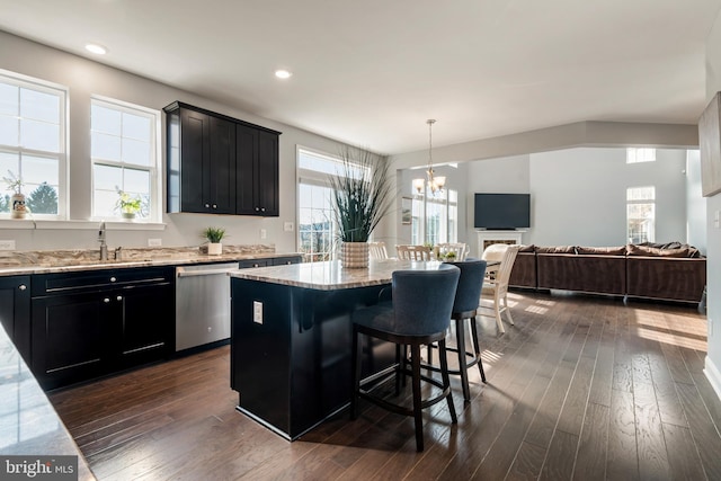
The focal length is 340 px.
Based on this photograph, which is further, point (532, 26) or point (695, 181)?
point (695, 181)

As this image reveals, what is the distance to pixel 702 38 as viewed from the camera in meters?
2.80

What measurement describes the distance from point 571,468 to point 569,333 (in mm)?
2609

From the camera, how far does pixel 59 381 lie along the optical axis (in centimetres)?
255

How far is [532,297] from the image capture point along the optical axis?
6102 mm

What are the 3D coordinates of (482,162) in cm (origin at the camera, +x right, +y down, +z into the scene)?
(385, -245, 1073)

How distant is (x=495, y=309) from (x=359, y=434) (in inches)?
104

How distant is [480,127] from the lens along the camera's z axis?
5.00 metres

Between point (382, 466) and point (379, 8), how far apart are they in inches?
114

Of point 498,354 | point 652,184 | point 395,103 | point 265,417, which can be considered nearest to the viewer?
point 265,417

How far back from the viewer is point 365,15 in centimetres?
252

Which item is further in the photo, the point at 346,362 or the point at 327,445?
the point at 346,362

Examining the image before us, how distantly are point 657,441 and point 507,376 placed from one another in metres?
0.99

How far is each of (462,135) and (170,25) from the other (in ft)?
13.6

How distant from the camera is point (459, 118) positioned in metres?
4.65

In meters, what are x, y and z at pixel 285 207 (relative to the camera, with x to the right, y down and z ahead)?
(-1.10, -0.48, 5.01)

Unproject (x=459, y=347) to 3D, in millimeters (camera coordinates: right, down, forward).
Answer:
(672, 729, 2322)

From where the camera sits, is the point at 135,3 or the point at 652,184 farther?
the point at 652,184

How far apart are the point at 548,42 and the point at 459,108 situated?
148 cm

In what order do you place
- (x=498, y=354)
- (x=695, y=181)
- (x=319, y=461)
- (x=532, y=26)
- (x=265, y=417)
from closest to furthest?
1. (x=319, y=461)
2. (x=265, y=417)
3. (x=532, y=26)
4. (x=498, y=354)
5. (x=695, y=181)

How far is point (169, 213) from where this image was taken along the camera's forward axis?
12.0 feet

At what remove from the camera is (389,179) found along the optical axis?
6.84 m

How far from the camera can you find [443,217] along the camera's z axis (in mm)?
9570
